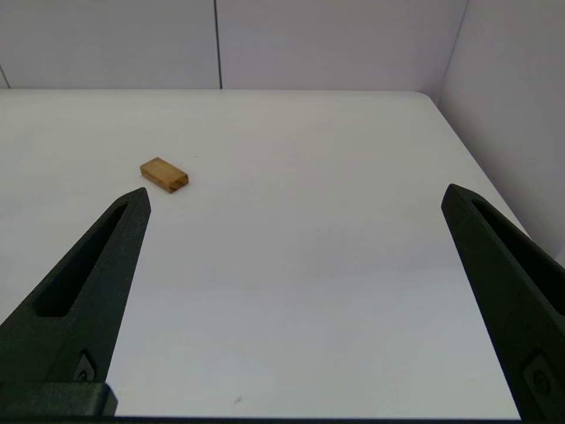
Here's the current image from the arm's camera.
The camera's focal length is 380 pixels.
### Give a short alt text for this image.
Gripper view of a brown block on a white table

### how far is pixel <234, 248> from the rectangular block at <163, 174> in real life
Roughly 14.4 centimetres.

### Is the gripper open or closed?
Open

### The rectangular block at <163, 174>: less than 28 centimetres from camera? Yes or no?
No.

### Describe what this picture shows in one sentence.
A small brown block lies on a white tabletop in front of pale grey walls, seen between the two dark fingers of a gripper.

